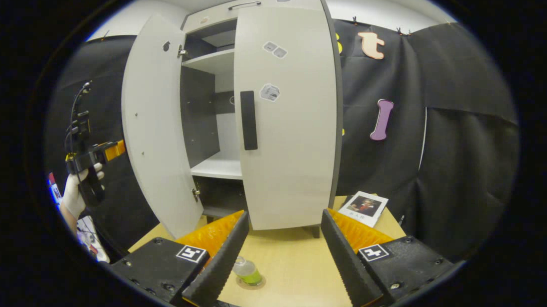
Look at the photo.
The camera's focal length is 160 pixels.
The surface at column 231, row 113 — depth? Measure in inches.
27.9 in
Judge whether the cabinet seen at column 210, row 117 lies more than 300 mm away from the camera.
yes
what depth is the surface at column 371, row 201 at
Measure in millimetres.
594 mm
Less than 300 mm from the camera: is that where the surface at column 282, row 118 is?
no
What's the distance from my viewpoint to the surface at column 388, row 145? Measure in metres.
0.840 m
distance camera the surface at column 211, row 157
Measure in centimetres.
68.1 cm
